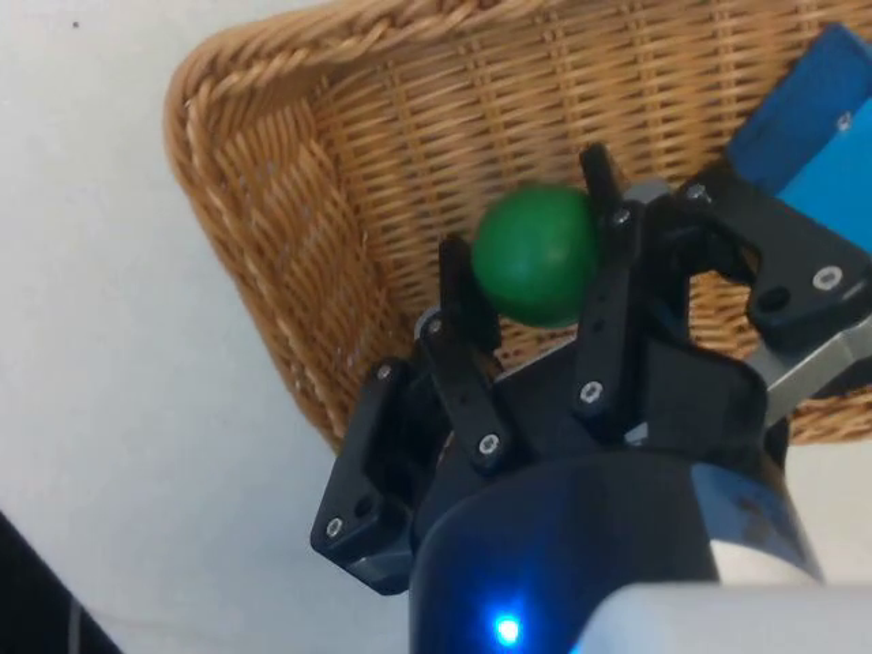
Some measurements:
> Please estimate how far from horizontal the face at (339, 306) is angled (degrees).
71 degrees
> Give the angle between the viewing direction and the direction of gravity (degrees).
37 degrees
